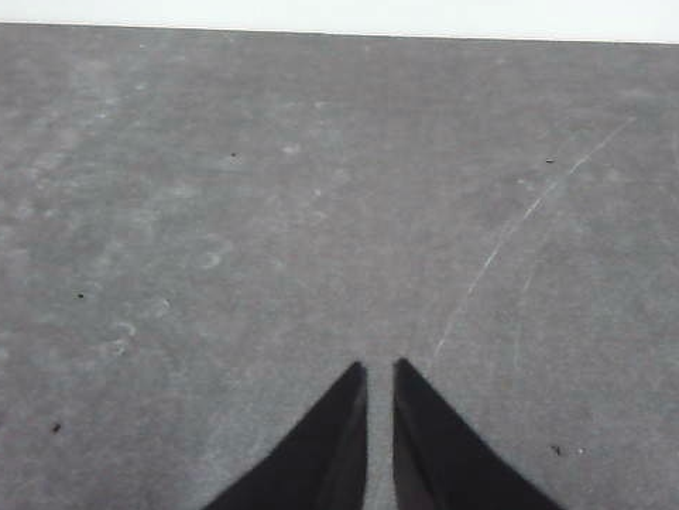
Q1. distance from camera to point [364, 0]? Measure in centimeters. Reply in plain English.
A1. In this image, the depth of point [364, 0] is roughly 65.0 cm.

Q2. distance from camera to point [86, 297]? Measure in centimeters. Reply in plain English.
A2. In this image, the depth of point [86, 297] is roughly 32.7 cm.

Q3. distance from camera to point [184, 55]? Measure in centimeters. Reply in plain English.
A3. In this image, the depth of point [184, 55] is roughly 61.8 cm.

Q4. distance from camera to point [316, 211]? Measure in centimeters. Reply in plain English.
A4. In this image, the depth of point [316, 211] is roughly 39.3 cm.

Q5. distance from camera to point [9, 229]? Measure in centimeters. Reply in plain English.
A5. In this image, the depth of point [9, 229] is roughly 37.6 cm.

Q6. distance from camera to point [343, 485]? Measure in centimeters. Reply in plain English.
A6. In this image, the depth of point [343, 485] is roughly 9.1 cm.

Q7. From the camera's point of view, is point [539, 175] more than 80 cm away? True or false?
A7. False

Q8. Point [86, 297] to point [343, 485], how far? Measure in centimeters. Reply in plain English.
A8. Measured point to point, point [86, 297] and point [343, 485] are 26.8 cm apart.

